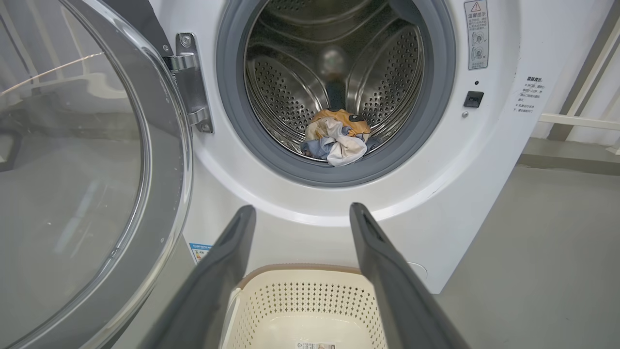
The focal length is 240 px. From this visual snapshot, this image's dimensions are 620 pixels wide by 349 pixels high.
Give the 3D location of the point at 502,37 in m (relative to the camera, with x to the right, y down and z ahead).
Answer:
(0.233, -0.160, 0.270)

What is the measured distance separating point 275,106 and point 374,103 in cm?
27.5

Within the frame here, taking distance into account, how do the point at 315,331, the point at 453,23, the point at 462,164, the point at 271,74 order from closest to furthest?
the point at 453,23
the point at 462,164
the point at 315,331
the point at 271,74

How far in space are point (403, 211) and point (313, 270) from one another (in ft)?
0.676

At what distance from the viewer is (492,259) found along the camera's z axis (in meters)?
0.641

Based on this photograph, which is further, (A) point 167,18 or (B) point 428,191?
(B) point 428,191

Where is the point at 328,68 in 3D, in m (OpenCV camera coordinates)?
(0.056, -0.275, 0.635)

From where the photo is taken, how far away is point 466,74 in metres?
0.299

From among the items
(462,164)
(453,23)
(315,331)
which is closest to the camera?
(453,23)

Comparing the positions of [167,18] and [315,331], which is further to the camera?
[315,331]

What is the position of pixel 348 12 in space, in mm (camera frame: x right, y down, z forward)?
(94, -359, 530)

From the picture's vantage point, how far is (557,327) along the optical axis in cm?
48.0

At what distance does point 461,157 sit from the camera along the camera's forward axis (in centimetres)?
35.5

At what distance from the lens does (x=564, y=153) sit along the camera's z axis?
111.2 cm

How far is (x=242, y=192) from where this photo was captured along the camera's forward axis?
42.3 cm

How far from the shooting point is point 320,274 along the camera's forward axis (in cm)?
46.4

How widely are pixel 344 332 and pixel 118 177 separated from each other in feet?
1.590

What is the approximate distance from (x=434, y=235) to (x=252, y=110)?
392 millimetres

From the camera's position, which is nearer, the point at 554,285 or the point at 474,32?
the point at 474,32

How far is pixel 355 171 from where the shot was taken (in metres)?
0.402

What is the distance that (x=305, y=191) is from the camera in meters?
0.423

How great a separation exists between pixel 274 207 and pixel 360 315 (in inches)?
11.52

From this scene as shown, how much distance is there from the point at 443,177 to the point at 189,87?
1.313 feet
